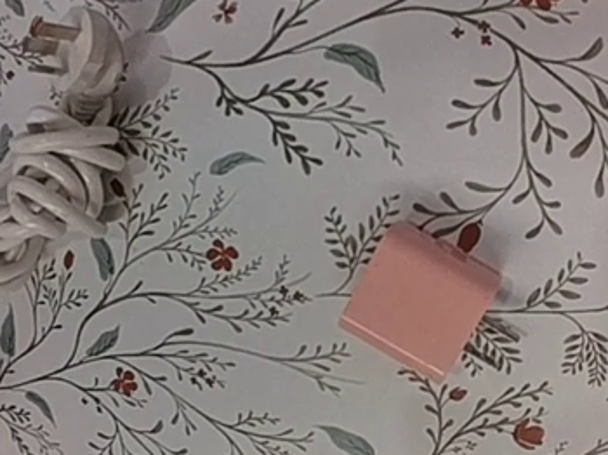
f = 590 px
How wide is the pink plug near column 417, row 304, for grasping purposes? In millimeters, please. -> 41 millimeters
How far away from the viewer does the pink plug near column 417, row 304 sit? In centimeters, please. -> 19.5 centimeters
